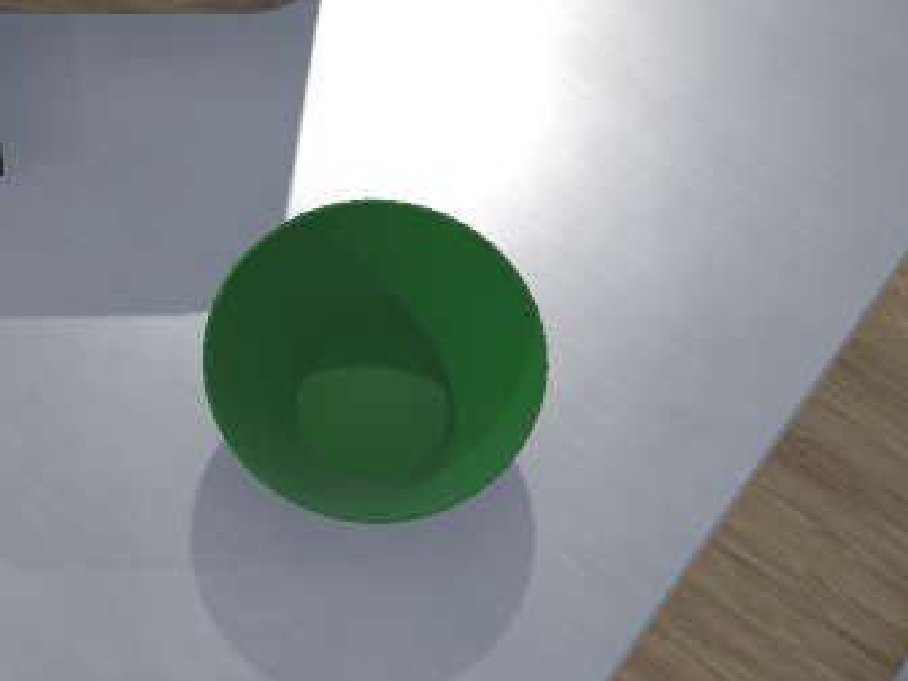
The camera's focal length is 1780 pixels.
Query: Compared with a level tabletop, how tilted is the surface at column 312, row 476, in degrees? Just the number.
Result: 61
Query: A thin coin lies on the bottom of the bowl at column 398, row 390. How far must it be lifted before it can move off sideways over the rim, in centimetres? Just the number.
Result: 5.1
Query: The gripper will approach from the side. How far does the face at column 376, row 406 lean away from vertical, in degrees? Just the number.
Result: 90
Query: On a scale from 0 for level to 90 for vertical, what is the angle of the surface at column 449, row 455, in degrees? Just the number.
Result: 60
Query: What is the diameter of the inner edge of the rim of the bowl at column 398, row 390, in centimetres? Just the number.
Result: 10.5
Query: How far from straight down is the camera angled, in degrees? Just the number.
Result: 21
